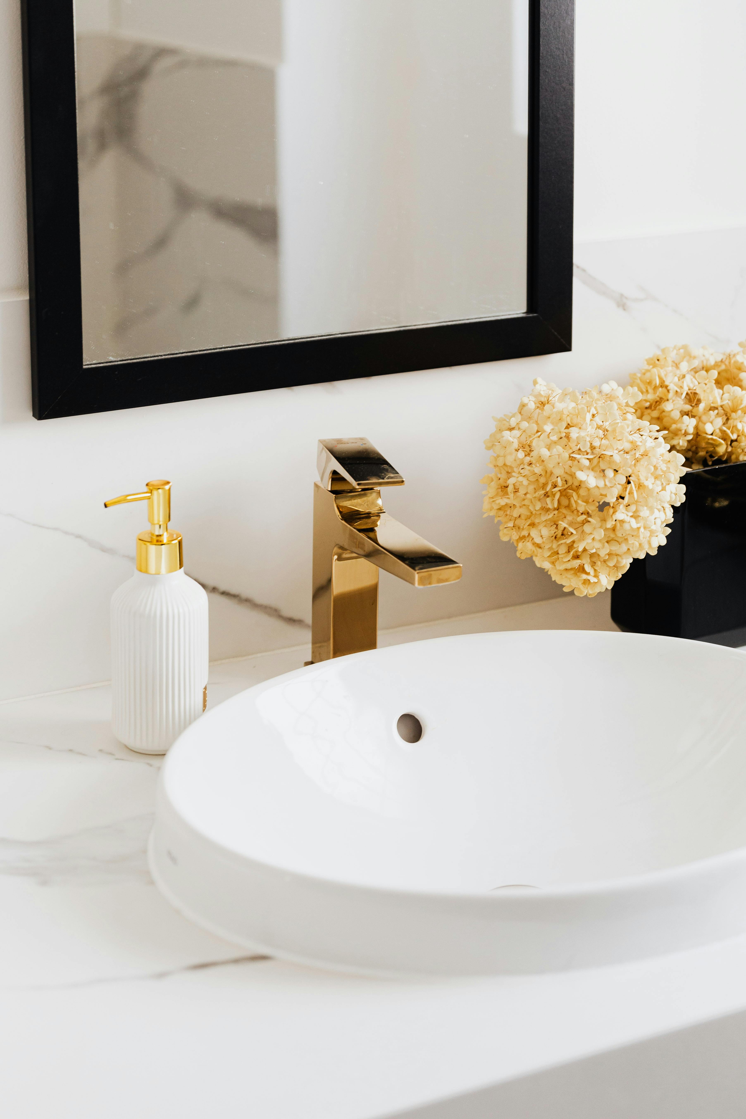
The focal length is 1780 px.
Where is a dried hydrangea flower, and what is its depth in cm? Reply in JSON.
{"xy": [580, 482], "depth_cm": 132.9}
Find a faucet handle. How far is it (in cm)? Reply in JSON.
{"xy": [353, 466], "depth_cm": 130.3}
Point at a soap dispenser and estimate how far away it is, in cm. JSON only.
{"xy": [158, 636], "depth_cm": 124.7}
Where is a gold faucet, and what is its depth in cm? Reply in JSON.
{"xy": [360, 548], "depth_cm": 131.9}
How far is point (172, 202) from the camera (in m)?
1.318
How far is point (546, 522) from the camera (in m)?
1.345
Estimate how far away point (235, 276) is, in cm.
135.3
